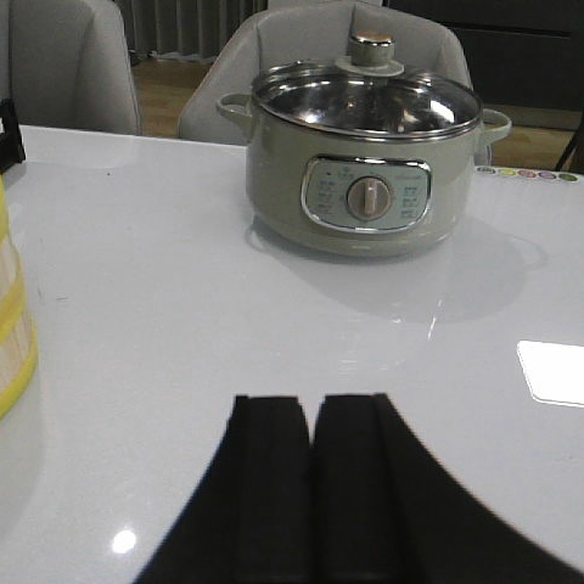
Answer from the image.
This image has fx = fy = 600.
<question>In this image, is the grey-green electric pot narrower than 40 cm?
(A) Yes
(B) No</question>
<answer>(A)</answer>
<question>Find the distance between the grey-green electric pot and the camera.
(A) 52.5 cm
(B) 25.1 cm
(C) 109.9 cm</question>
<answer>(A)</answer>
